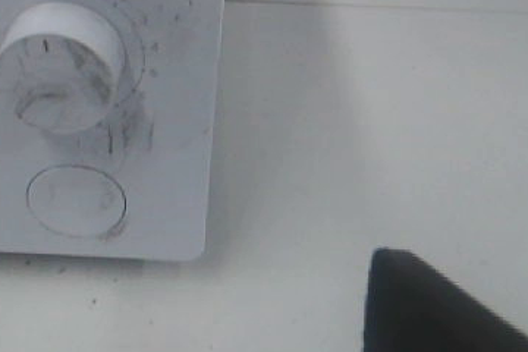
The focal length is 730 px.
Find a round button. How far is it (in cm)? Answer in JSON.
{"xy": [75, 201], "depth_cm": 26.3}
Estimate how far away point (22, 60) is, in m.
0.208
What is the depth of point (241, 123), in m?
0.383
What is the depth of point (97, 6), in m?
0.215
